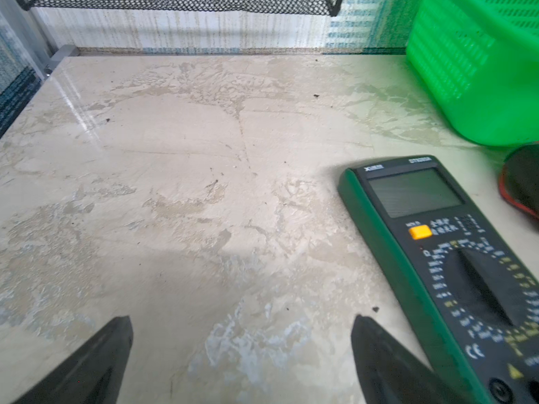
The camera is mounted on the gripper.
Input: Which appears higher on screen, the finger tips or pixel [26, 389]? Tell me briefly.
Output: In the image, the finger tips appear higher than pixel [26, 389].
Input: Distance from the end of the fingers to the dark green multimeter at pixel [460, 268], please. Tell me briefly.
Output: 14.9cm.
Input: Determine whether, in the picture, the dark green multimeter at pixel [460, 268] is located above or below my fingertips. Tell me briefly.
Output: In the picture, the dark green multimeter at pixel [460, 268] is above the fingertips.
